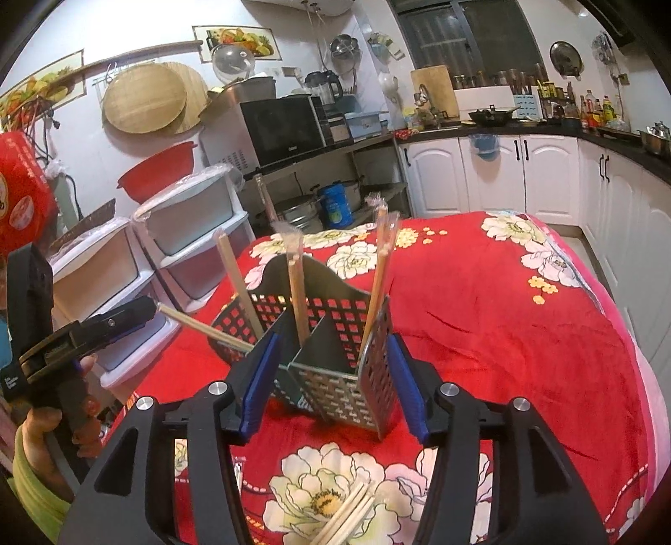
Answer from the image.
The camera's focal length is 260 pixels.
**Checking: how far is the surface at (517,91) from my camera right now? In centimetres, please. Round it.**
119 centimetres

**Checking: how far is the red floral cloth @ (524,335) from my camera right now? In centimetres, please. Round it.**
23 centimetres

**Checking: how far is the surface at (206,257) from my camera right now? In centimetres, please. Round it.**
71 centimetres

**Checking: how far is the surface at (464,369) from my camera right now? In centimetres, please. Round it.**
23 centimetres

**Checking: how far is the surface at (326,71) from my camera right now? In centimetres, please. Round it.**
100 centimetres

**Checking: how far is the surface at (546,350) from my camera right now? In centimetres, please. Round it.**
20 centimetres

